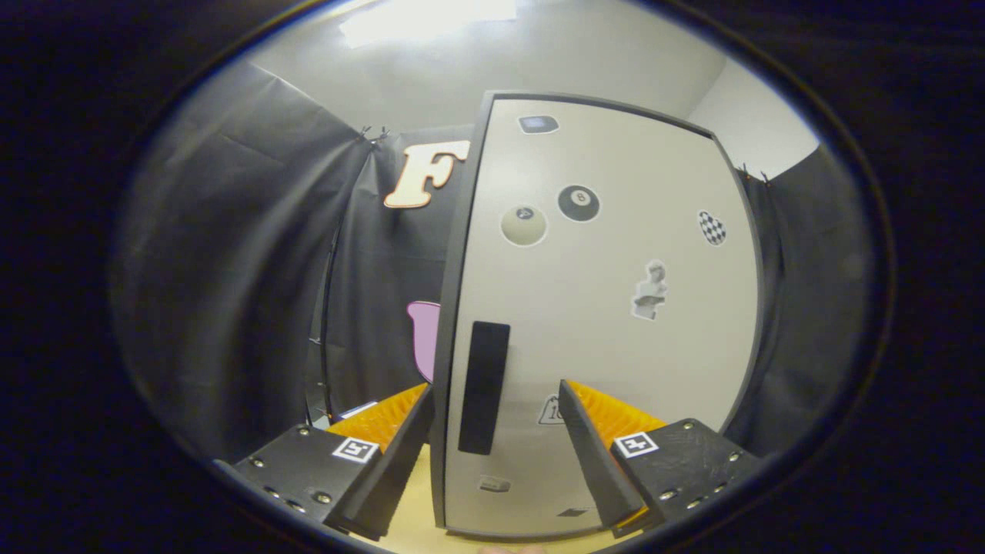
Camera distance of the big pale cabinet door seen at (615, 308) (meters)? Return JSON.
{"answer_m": 0.201}
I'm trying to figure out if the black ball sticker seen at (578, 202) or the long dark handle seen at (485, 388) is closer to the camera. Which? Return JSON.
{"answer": "long dark handle"}
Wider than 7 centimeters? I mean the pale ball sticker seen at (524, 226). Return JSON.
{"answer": false}
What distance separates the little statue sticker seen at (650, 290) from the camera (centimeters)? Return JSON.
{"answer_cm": 19.9}
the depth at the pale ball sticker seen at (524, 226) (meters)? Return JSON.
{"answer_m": 0.219}
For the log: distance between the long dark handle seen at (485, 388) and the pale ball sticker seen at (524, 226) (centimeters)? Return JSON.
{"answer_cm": 16.0}
